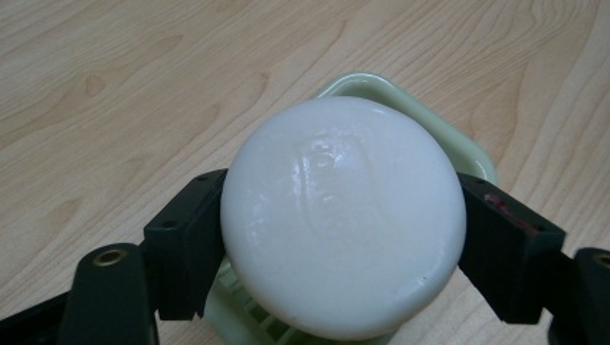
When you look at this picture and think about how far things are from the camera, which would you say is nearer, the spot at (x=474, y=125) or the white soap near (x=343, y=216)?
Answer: the white soap near (x=343, y=216)
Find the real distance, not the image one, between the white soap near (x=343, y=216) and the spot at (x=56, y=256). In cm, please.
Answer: approx. 14.2 cm
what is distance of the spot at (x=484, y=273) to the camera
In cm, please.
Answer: approx. 7.8 cm
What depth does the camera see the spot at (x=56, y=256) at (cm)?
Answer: approx. 14.1 cm
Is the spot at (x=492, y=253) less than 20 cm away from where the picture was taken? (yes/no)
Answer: yes
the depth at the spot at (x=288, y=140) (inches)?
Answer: approx. 3.2 in
